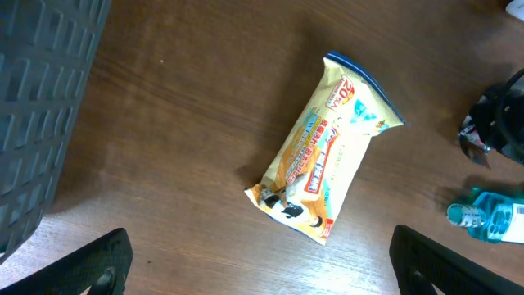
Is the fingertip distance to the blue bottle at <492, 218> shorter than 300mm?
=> no
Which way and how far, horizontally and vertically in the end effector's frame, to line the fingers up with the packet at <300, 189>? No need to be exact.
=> right by 42mm, down by 99mm
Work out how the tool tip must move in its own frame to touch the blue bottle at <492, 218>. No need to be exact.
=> right by 321mm, down by 178mm, forward by 217mm
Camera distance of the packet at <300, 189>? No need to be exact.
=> 295mm
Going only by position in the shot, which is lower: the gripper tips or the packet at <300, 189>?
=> the gripper tips
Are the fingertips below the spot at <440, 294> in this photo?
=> no
